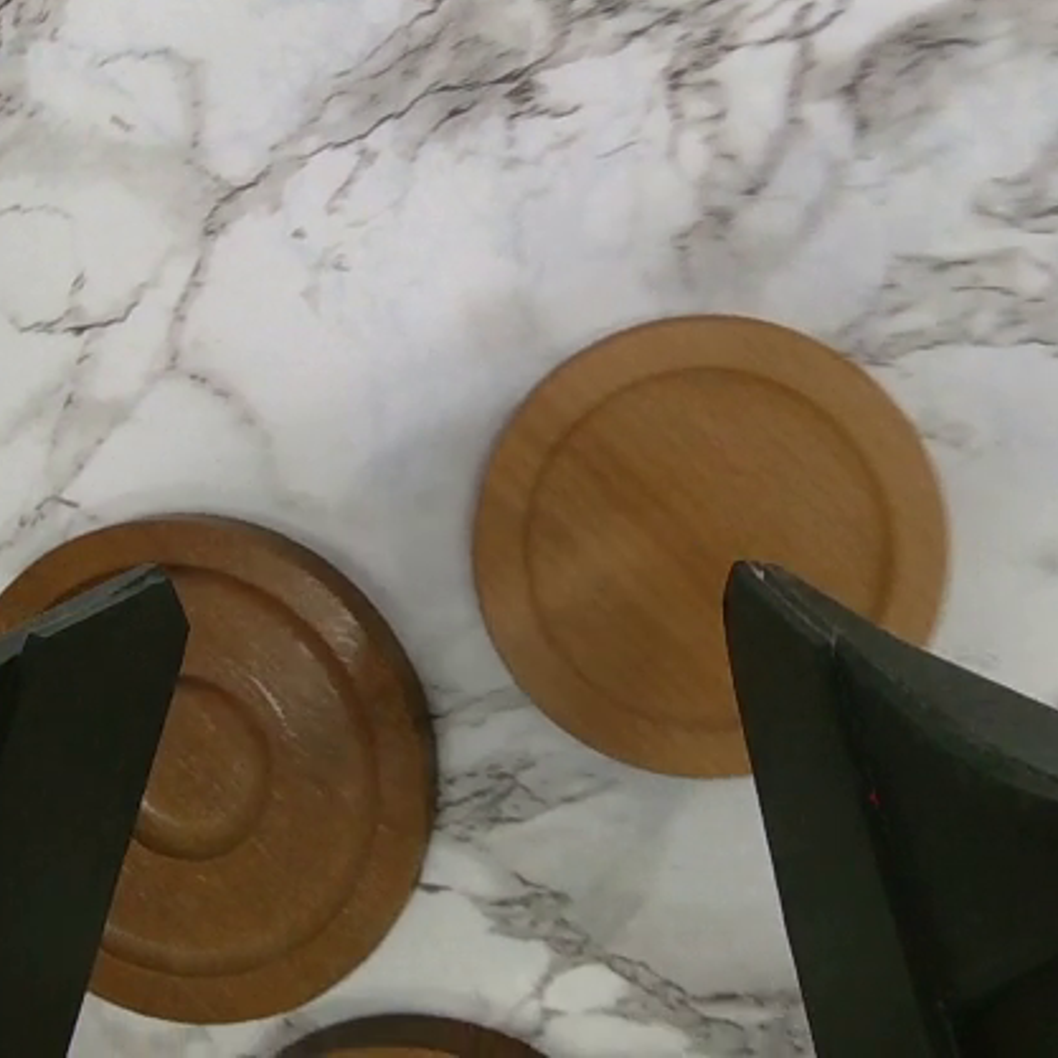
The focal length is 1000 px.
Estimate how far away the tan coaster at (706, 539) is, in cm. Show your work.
Physical size ≈ 8.9 cm
Opposite edges: (514, 673), (886, 397)
Size in pixels = √((886 − 514)² + (673 − 397)²) = 463 px
Depth = focal length × physical size / size in pixels = 1000 × 8.9 / 463 = 19.2 cm
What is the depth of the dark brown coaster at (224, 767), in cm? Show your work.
Physical size ≈ 10.7 cm
Opposite edges: (148, 518), (311, 1001)
Size in pixels = √((311 − 148)² + (1001 − 518)²) = 510 px
Depth = focal length × physical size / size in pixels = 1000 × 10.7 / 510 = 21.0 cm
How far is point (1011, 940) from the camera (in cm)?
6.9
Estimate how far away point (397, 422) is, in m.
0.206
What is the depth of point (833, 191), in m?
0.188
